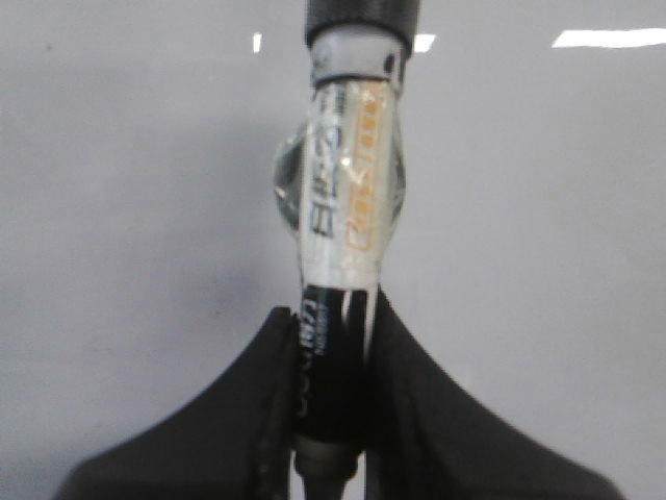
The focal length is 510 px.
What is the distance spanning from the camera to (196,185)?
0.178 meters

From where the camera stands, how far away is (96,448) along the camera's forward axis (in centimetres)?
19.9

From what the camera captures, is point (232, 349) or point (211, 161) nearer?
point (211, 161)

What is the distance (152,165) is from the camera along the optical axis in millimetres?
173

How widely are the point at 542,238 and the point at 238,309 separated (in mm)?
126

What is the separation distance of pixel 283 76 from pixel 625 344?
0.633 ft

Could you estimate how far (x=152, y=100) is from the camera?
0.167 meters

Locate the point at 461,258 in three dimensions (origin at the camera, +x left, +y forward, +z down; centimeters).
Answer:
(-5.2, 20.6, 1.3)

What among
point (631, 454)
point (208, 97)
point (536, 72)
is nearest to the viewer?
point (208, 97)

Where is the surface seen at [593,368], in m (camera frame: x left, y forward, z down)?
(-0.118, 0.235, 0.064)

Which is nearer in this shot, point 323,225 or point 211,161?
point 323,225

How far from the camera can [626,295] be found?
22.7 centimetres

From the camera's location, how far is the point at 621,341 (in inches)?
9.19

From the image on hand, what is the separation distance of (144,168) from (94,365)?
0.076 m

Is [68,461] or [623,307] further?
[623,307]

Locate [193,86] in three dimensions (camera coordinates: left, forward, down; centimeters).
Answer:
(4.6, 16.9, -4.6)

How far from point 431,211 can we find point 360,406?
0.109 m

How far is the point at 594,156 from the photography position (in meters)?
0.205

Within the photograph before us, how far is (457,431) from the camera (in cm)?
7.0

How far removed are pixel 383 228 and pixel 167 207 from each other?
0.102 m

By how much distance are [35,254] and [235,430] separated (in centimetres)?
13.9

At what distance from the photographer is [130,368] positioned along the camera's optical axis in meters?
0.192

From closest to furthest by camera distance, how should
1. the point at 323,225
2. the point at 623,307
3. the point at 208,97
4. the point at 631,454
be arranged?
the point at 323,225
the point at 208,97
the point at 623,307
the point at 631,454
